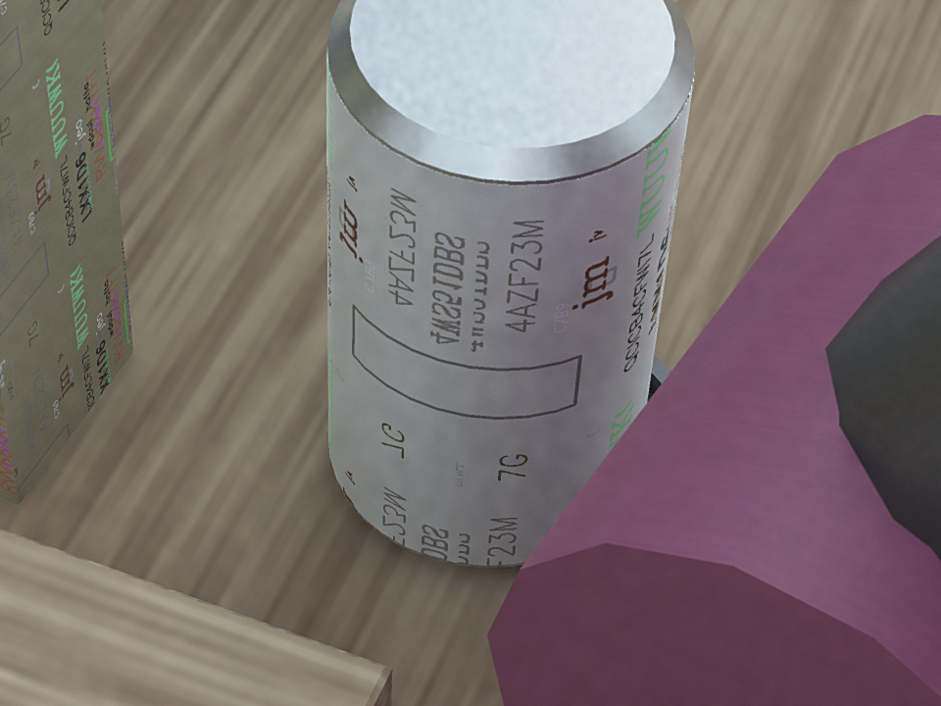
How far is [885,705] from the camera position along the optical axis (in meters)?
0.357

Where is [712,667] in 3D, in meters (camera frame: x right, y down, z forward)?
(0.035, 0.045, 0.374)

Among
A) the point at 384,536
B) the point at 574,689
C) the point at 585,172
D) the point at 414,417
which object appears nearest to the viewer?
the point at 574,689

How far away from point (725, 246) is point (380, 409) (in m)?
0.125

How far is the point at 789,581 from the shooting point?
0.354 meters

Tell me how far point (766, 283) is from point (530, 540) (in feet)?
0.421

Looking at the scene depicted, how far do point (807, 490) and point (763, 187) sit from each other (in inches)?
10.00

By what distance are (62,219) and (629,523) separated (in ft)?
0.593

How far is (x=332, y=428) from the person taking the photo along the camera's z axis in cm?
53.6

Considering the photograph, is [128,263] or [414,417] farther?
[128,263]

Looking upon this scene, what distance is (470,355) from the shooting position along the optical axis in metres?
0.481

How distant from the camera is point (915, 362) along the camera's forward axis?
14.04 inches

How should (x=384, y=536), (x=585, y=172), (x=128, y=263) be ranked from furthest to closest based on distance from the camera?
(x=128, y=263) > (x=384, y=536) > (x=585, y=172)

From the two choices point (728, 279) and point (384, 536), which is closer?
point (384, 536)

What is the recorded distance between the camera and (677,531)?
1.197ft

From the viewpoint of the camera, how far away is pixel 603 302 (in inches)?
18.79

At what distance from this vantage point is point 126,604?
49.2cm

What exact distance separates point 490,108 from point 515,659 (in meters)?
0.101

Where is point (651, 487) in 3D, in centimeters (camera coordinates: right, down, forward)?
(2.6, 1.9, 37.5)

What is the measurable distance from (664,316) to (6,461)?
0.151m

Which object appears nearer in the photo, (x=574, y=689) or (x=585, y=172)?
(x=574, y=689)

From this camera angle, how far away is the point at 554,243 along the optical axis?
45.8 centimetres

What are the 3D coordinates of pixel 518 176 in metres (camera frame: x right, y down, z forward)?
(0.008, -0.030, 0.445)
